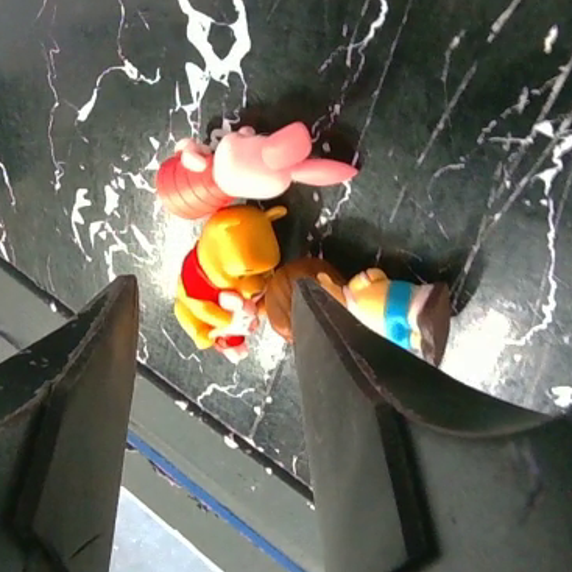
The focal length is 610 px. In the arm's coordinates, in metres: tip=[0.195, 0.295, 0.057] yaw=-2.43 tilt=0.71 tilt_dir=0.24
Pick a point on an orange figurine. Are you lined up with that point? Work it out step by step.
Orange figurine: at (234, 257)
Where the gripper would land if it went straight down: (310, 204)
Gap right in the picture ~ -0.012 m
Gap up in the picture ~ -0.011 m
Picture right, in the arm's axes = (cos(yaw), sin(yaw)) = (cos(-2.43), sin(-2.43)) = (-0.757, -0.653)
Picture up, in the arm's axes = (-sin(yaw), cos(yaw)) = (0.653, -0.757)
Move = gap right * picture right + gap up * picture up = -0.012 * (-0.757, -0.653) + (-0.011) * (0.653, -0.757) = (0.002, 0.016) m
Goal = tip + move = (0.195, 0.295) + (0.002, 0.016) = (0.197, 0.311) m
Length of the move = sqrt(0.002**2 + 0.016**2) = 0.016 m
Lined up (within 0.02 m)? 0.016 < 0.02, so yes
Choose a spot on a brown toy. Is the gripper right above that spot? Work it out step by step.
Brown toy: at (275, 312)
Where the gripper would land if it went straight down: (310, 204)
Gap right in the picture ~ 0.003 m
Gap up in the picture ~ -0.025 m
Picture right, in the arm's axes = (cos(yaw), sin(yaw)) = (cos(-2.43), sin(-2.43)) = (-0.757, -0.653)
Picture up, in the arm's axes = (-sin(yaw), cos(yaw)) = (0.653, -0.757)
Move = gap right * picture right + gap up * picture up = 0.003 * (-0.757, -0.653) + (-0.025) * (0.653, -0.757) = (-0.019, 0.017) m
Goal = tip + move = (0.195, 0.295) + (-0.019, 0.017) = (0.176, 0.312) m
Length of the move = sqrt((-0.019)**2 + 0.017**2) = 0.025 m
Lined up (within 0.02 m)? 0.025 >= 0.02, so no
